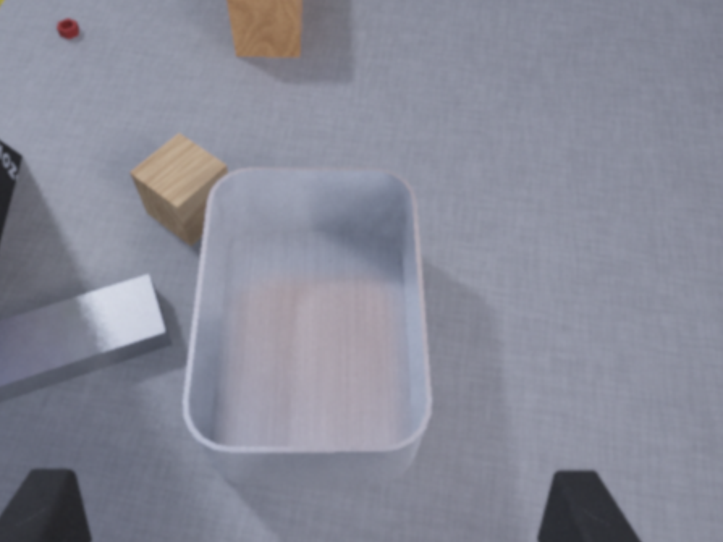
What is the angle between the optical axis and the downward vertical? 32°
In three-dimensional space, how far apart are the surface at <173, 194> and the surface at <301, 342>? 0.08 meters
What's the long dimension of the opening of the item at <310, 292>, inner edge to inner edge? 0.11 meters
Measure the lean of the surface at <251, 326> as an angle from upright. 90°
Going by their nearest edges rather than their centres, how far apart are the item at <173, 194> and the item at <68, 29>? 0.12 meters
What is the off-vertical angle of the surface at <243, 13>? 0°
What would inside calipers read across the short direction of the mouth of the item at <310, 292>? 0.07 meters
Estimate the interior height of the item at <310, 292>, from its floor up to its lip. 0.04 meters
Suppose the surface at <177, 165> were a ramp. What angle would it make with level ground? 0°
